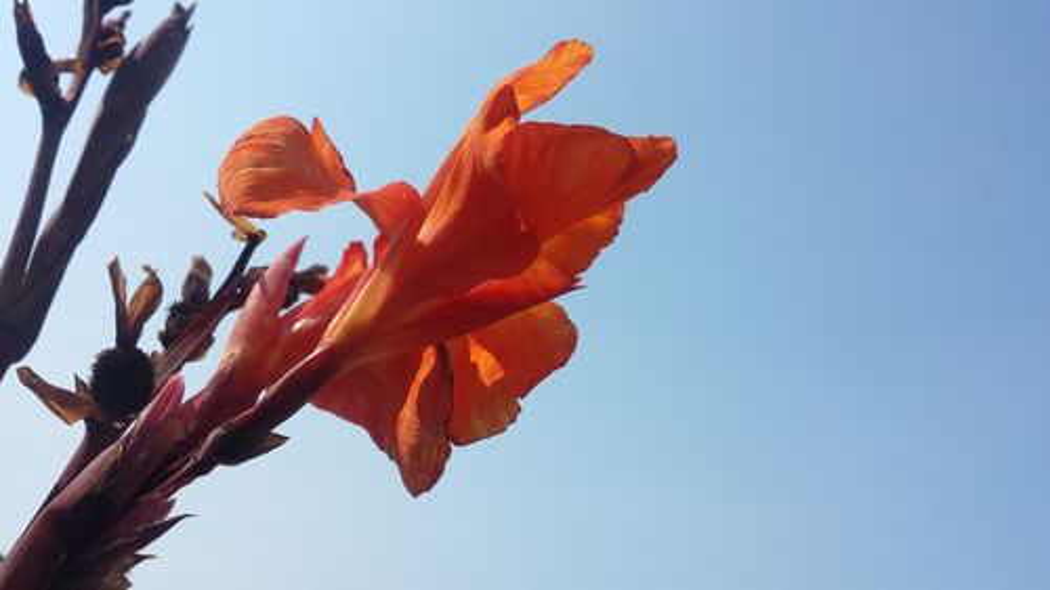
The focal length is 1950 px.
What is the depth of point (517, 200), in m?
0.536
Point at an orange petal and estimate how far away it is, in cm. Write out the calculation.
Position in the image: (576, 171)
Edge pixels: (505, 179), (673, 158)
Size in the image = sqrt((673 - 505)**2 + (179 - 158)**2) = 169 px
Physical size ~ 4.6 cm
Distance from the camera = focal length * physical size / size in the image = 1950 * 4.6 / 169 = 53.1 cm
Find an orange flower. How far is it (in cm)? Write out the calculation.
Position in the image: (471, 267)
Edge pixels: (362, 423), (589, 49)
Size in the image = sqrt((589 - 362)**2 + (423 - 49)**2) = 437 px
Physical size ~ 12.4 cm
Distance from the camera = focal length * physical size / size in the image = 1950 * 12.4 / 437 = 55.3 cm
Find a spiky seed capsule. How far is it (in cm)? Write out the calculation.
Position in the image: (122, 383)
Edge pixels: (120, 349), (122, 420)
Size in the image = sqrt((122 - 120)**2 + (420 - 349)**2) = 71 px
Physical size ~ 1.9 cm
Distance from the camera = focal length * physical size / size in the image = 1950 * 1.9 / 71 = 52.2 cm
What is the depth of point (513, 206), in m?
0.531
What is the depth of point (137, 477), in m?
0.491
